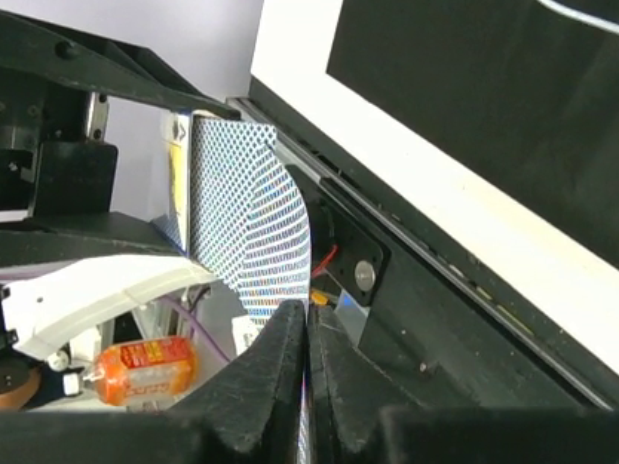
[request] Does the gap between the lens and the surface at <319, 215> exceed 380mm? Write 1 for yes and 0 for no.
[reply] 1
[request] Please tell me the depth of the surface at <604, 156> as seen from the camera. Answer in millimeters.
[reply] approx. 366mm
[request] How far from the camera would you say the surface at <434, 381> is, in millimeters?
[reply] approx. 509mm
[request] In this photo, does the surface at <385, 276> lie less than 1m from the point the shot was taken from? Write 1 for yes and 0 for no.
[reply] 1
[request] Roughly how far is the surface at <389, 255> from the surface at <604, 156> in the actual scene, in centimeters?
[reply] approx. 22.6cm
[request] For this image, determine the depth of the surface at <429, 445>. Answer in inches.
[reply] approx. 1.3in
